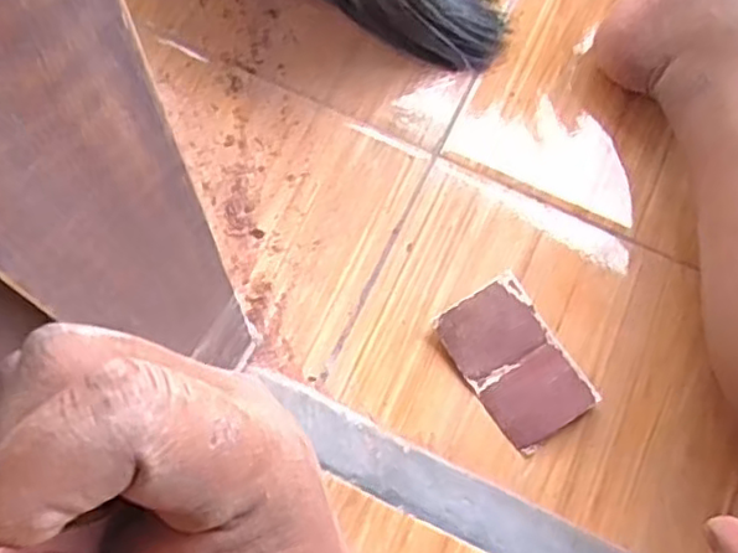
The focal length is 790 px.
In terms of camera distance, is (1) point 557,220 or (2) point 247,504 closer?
(2) point 247,504

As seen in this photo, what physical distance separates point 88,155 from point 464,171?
1.282 feet

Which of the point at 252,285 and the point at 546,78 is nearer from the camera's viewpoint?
the point at 252,285

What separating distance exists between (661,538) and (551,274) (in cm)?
17.3

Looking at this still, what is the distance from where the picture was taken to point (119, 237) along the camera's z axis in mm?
217

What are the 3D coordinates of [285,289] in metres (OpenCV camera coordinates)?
(-0.054, 0.008, 0.509)

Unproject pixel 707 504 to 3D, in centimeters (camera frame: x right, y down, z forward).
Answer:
(20.1, 13.5, 47.4)

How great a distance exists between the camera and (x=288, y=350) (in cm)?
49.7

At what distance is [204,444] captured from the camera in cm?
14.1

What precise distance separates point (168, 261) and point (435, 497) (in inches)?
10.40

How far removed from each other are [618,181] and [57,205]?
459mm

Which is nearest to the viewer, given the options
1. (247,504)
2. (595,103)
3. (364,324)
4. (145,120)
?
(247,504)

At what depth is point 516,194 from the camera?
1.772 ft

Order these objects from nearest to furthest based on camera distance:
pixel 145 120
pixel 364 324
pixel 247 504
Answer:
pixel 247 504, pixel 145 120, pixel 364 324

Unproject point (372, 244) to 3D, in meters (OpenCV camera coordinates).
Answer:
(0.002, -0.021, 0.521)

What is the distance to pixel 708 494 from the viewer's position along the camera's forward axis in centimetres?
47.5

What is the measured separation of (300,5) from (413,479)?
350 mm

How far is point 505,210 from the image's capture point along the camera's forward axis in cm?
53.6

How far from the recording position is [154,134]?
0.210 metres

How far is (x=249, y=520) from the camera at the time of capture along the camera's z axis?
156mm

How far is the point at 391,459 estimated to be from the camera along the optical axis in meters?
0.471

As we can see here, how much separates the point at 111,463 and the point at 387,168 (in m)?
0.426

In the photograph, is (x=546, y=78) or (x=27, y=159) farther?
(x=546, y=78)
